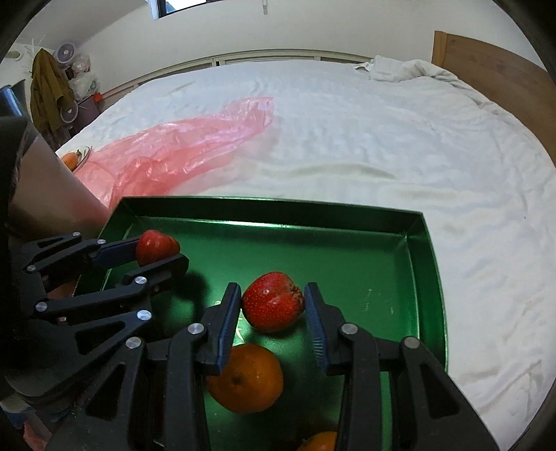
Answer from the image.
Comparing the spot at (378, 69) and the spot at (424, 314), the more distant object is the spot at (378, 69).
Between the spot at (161, 317) and the spot at (188, 138), the one that lies farther from the camera is the spot at (188, 138).
The distance from the camera to the spot at (220, 162) is 0.213 m.
Taking the spot at (336, 316) as the reference, the spot at (276, 338) is farther away by 0.050 m.
The segment joining the spot at (161, 317) and the spot at (336, 316) has a length of 0.135 m.
